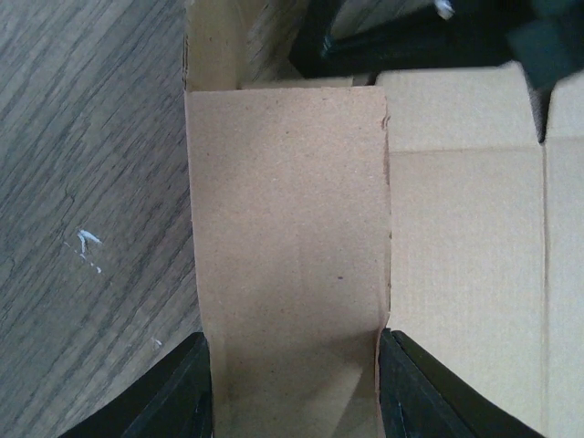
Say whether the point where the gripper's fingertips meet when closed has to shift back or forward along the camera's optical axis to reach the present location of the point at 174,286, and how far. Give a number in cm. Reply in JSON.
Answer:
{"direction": "forward", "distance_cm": 8.3}

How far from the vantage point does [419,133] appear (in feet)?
0.568

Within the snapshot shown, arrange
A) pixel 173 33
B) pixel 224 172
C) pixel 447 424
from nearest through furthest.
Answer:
pixel 447 424, pixel 224 172, pixel 173 33

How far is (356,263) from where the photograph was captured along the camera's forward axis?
3.52 inches

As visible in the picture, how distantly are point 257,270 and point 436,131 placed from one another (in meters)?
0.128

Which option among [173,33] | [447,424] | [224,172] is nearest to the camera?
[447,424]

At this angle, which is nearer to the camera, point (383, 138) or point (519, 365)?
point (383, 138)

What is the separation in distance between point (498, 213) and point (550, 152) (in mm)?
38

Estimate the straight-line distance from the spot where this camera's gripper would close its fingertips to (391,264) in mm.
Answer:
96

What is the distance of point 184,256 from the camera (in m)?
0.178

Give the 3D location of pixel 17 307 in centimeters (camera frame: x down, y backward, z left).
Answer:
(4.4, -18.1, 14.3)

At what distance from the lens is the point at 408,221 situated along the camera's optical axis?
17.6cm

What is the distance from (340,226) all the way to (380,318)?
0.026 metres

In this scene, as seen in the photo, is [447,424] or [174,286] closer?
[447,424]

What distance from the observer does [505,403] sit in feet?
0.580

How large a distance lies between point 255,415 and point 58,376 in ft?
0.490

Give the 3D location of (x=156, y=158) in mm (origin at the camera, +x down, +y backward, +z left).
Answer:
(-32, -176, 69)

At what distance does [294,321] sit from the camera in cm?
8.9

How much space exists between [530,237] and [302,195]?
0.469 ft

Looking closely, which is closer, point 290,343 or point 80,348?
point 290,343

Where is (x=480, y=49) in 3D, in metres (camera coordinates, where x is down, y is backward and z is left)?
(-0.050, -0.103, -0.054)

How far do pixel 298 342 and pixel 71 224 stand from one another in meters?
0.148

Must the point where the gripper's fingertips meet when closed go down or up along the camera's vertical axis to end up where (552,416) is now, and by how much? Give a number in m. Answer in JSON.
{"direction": "down", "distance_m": 0.062}

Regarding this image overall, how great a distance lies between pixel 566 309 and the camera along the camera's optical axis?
0.568 ft

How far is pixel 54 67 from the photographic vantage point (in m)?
0.176

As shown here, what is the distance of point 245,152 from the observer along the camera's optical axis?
3.38 inches

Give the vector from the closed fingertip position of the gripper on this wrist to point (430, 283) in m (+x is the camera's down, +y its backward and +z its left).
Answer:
(-0.004, -0.083, -0.067)
